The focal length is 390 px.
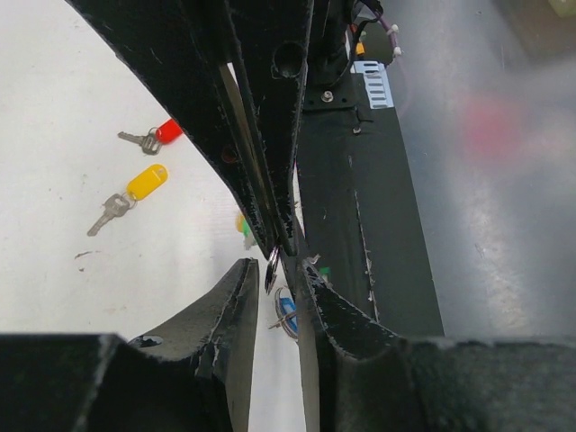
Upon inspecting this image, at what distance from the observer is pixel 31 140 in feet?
1.362

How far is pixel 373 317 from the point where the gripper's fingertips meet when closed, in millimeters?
253

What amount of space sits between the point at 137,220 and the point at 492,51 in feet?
1.595

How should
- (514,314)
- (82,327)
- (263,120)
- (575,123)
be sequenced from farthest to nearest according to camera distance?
(575,123)
(514,314)
(82,327)
(263,120)

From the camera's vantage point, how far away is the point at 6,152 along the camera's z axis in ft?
1.339

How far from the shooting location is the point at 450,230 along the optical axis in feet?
1.358

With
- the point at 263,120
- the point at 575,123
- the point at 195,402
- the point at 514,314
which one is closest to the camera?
the point at 195,402

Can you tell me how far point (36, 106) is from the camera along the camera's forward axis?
0.430 metres

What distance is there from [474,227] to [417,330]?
0.429 feet

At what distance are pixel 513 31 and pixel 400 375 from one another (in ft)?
2.067

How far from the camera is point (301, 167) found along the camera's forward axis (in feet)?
1.392

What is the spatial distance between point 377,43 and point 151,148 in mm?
313

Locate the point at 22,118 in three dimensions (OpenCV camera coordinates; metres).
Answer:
(-0.295, -0.108, 0.424)

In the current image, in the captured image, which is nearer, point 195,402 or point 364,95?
point 195,402

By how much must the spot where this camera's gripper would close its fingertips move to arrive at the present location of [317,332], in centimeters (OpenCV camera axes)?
(1.1, 0.3, -6.8)

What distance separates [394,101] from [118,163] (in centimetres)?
32.4

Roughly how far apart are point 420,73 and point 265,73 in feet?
1.487

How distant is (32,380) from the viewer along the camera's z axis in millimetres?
31

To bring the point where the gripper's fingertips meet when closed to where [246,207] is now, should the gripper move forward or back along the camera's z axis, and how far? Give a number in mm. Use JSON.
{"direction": "back", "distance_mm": 28}

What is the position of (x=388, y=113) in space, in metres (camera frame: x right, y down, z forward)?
(0.117, -0.119, 0.461)

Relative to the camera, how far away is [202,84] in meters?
0.093

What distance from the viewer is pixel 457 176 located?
1.442 feet

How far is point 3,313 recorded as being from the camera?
0.351 metres

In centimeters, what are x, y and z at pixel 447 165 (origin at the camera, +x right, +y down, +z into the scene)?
(18.0, -5.7, 44.4)

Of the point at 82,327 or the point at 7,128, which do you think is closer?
the point at 82,327

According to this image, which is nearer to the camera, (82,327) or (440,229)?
(82,327)

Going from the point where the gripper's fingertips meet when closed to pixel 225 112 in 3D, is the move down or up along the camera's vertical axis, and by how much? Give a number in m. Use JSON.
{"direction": "up", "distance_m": 0.047}
